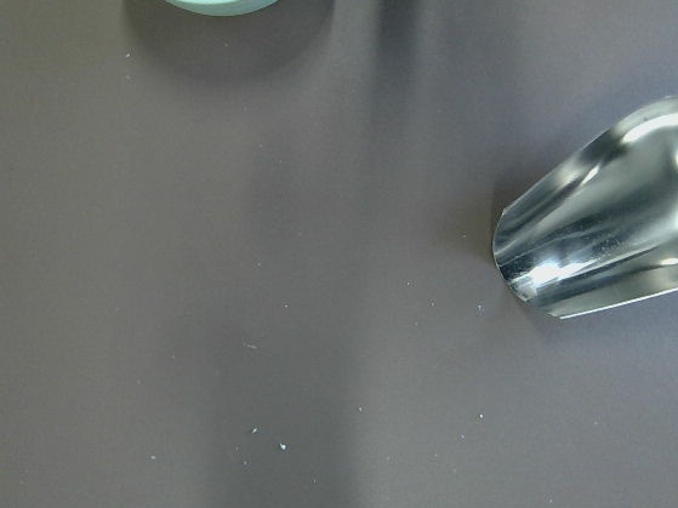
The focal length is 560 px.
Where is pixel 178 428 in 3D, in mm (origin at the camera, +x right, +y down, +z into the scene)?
(-97, 106, 343)

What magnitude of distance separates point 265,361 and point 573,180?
20.7 cm

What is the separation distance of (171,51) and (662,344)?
346 millimetres

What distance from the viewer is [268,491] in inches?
13.34

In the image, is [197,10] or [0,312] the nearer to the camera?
[197,10]

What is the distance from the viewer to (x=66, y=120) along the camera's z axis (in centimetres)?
35.2

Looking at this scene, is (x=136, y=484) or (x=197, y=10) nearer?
(x=197, y=10)

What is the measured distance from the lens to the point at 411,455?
33.5cm

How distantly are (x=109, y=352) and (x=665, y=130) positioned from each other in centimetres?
34.4

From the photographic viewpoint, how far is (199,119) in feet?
1.140

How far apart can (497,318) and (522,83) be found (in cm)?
14.2

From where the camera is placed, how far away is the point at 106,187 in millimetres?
349

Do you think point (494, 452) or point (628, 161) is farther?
point (494, 452)

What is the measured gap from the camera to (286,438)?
33.9cm

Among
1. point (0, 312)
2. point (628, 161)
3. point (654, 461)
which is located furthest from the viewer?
point (0, 312)

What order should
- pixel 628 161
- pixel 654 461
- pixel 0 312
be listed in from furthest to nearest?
1. pixel 0 312
2. pixel 654 461
3. pixel 628 161

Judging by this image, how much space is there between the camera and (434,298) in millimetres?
337

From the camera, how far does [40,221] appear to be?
1.152 ft

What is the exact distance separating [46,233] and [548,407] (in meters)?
0.324

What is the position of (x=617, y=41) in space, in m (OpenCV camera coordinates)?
(0.168, -0.128, 0.335)

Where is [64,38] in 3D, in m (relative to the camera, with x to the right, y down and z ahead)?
(-0.176, -0.139, 0.354)

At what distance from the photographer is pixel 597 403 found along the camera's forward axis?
0.330 meters

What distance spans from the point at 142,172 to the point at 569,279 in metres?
0.263
